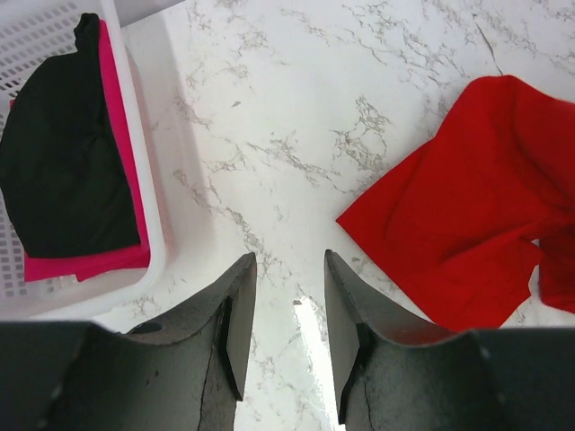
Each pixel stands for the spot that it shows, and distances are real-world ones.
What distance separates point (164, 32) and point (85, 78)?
132 mm

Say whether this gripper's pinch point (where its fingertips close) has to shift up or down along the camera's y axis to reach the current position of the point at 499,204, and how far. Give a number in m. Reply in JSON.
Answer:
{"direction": "up", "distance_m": 0.030}

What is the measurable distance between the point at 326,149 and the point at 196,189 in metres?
0.164

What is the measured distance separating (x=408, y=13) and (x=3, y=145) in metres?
0.508

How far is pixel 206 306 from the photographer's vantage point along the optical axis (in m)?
0.088

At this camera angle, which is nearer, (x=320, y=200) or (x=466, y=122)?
(x=466, y=122)

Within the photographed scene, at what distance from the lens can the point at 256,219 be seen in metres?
0.412

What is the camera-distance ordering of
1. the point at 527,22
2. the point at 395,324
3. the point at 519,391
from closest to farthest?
1. the point at 519,391
2. the point at 395,324
3. the point at 527,22

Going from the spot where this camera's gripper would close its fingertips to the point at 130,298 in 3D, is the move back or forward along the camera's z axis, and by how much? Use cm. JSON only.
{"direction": "forward", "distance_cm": 16.6}

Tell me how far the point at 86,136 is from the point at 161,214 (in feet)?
0.406

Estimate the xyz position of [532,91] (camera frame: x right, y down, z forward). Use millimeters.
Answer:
(230, -121, 334)

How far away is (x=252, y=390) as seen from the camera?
385mm

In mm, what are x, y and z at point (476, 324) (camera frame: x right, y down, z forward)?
(185, 109, 352)

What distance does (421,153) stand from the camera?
1.217 feet

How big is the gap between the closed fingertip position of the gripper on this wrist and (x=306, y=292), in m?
0.250

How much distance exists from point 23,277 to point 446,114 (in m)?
0.531

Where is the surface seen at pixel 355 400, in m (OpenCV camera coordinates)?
(0.014, 0.041, 0.079)

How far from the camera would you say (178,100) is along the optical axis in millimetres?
451

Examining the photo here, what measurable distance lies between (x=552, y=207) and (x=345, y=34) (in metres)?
0.295

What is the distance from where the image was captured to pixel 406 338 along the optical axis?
0.066 meters

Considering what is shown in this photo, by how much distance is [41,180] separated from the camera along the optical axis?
405 mm

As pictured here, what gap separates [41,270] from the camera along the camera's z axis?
421mm

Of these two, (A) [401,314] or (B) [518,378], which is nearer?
(B) [518,378]

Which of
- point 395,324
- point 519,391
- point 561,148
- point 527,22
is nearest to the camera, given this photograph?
point 519,391

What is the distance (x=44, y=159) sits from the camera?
40.8 centimetres

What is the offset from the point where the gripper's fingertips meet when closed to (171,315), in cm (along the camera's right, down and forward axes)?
(-2.7, 0.5, -6.7)

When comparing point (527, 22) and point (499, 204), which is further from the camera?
point (527, 22)
